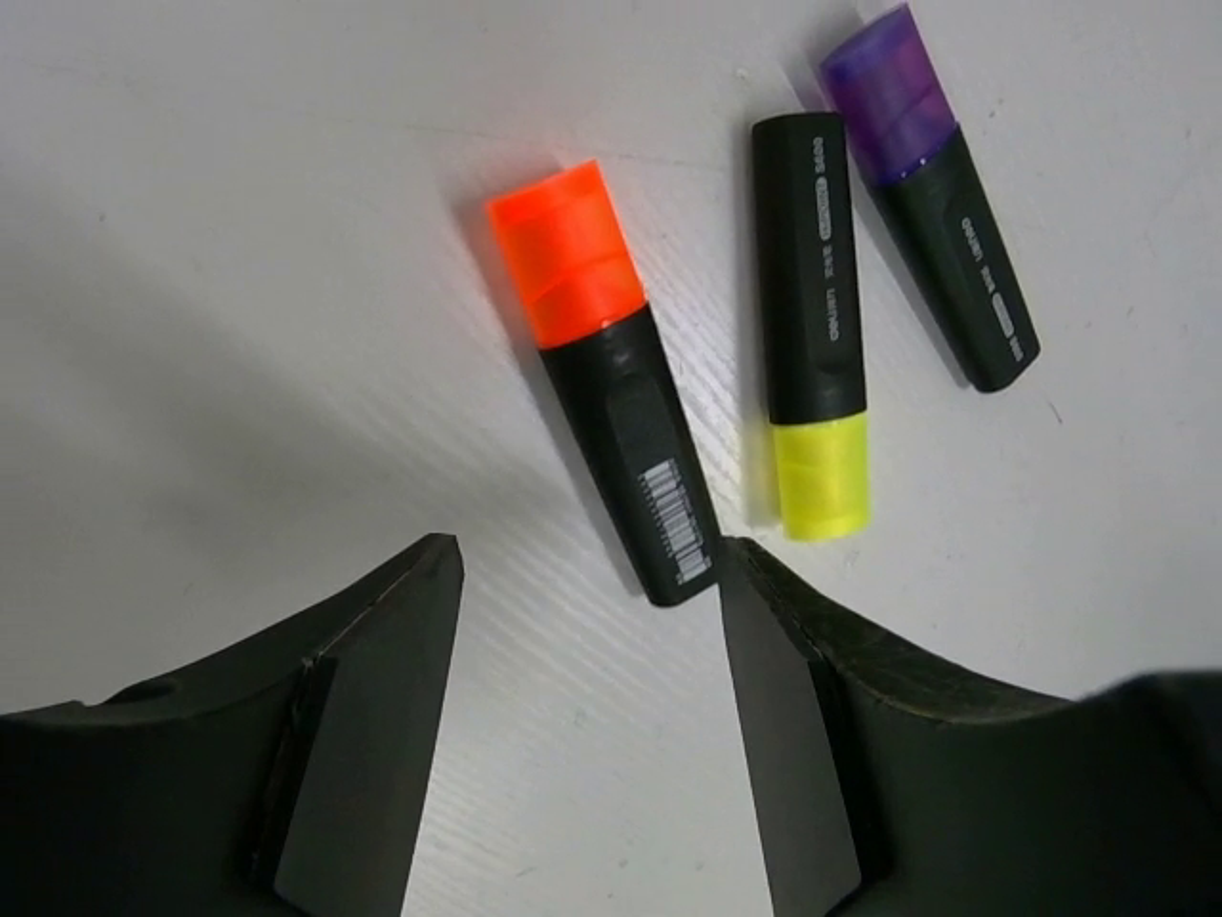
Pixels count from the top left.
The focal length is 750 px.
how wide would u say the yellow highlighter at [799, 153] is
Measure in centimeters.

I'd estimate 2.4 cm.

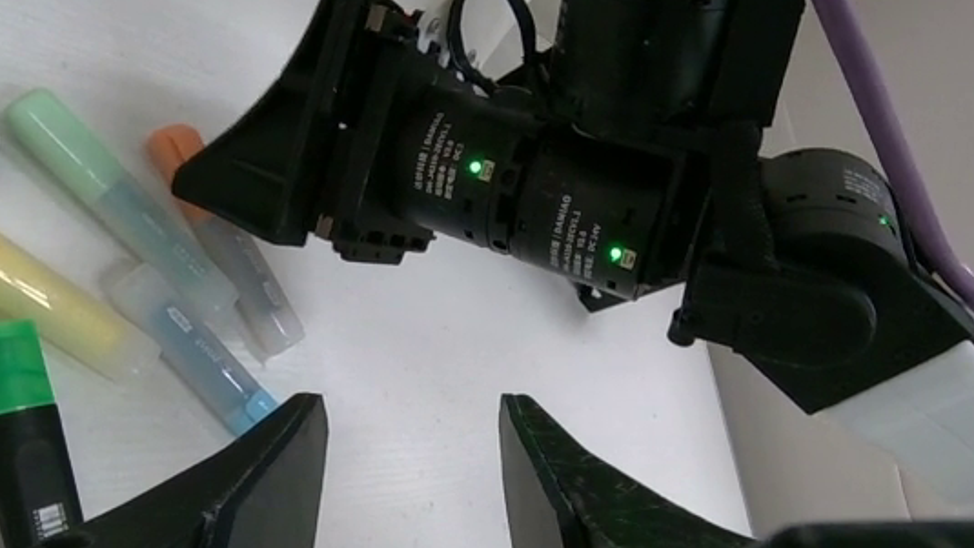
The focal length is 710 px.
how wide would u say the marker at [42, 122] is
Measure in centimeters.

I'd estimate 2.2 cm.

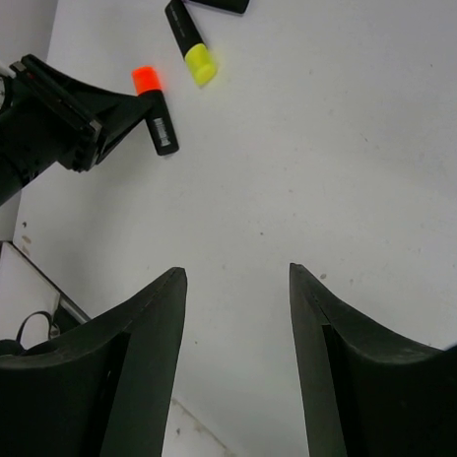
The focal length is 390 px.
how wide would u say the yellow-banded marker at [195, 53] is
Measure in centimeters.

I'd estimate 2.4 cm.

